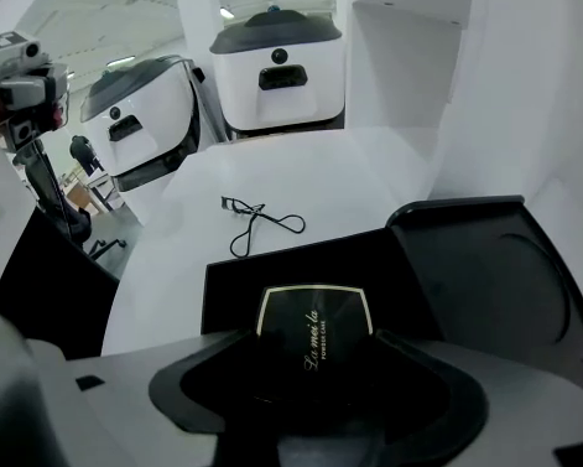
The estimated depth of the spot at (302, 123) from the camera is 681 millimetres.
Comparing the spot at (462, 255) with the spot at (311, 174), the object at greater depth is the spot at (311, 174).
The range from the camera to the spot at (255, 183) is 274 millimetres.
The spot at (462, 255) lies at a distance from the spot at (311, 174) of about 224 millimetres.
